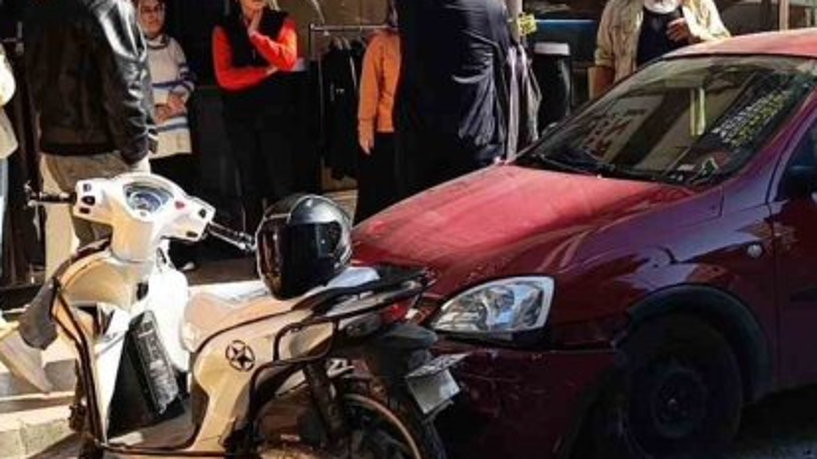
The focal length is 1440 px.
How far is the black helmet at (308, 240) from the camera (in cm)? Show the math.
Opposite edges: (297, 194), (297, 297)
Physical size ≈ 32.5 cm
Apparent size = 297 - 194 = 103 px
Depth = focal length · physical size / apparent size = 1440 · 32.5 / 103 = 454.4 cm
